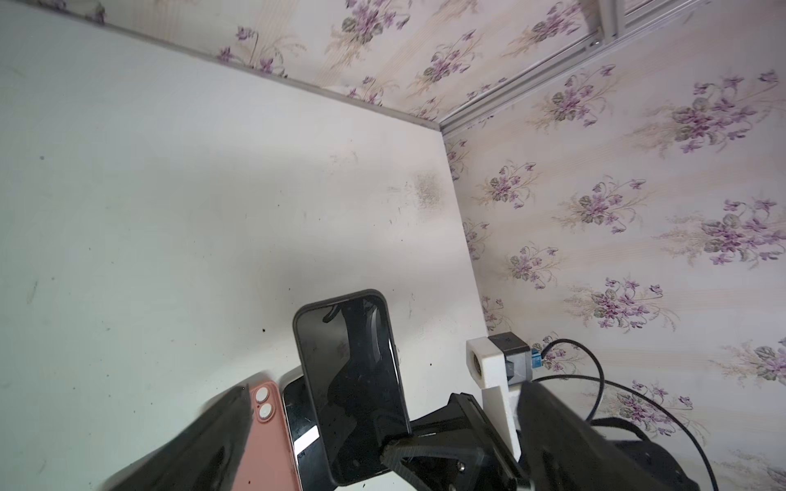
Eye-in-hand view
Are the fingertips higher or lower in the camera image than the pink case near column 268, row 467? Higher
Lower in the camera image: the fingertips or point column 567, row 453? Point column 567, row 453
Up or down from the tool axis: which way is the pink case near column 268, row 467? Down
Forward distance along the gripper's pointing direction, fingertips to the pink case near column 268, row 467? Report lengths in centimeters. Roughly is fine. 11 cm
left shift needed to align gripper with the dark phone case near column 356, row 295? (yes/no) Yes
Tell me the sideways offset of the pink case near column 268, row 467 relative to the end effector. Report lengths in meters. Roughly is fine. Left by 0.13 m
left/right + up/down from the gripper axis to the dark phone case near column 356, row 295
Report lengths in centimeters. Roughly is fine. Left by 2 cm, then down by 4 cm
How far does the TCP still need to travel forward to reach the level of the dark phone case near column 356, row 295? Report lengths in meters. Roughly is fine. 0.11 m
